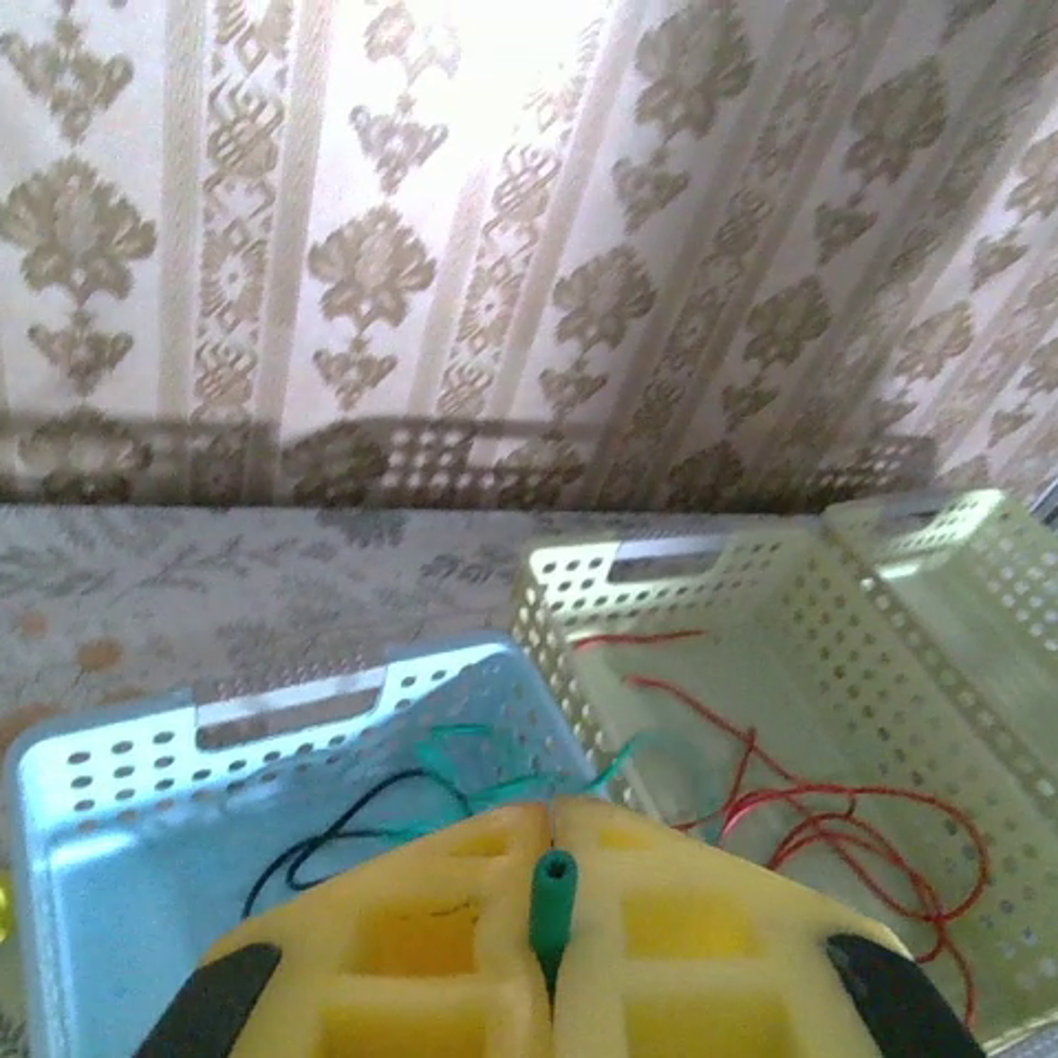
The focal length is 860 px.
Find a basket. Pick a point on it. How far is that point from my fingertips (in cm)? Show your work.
Where the fingertips would meet: pixel (553, 844), depth ≈ 9.4 cm
Basket: pixel (155, 805), depth ≈ 35.5 cm
Forward = object depth - fingertip depth = 35.5 - 9.4 = 26.1 cm
Right of the fingertips ≈ -16.0 cm
Down from the fingertips ≈ 8.0 cm
Distance = √(forward² + right² + down²) = √(26.1² + (-16.0)² + 8.0²) = 31.6 cm
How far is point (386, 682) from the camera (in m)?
0.376
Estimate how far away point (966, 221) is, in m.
0.560
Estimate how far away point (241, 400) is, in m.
0.492
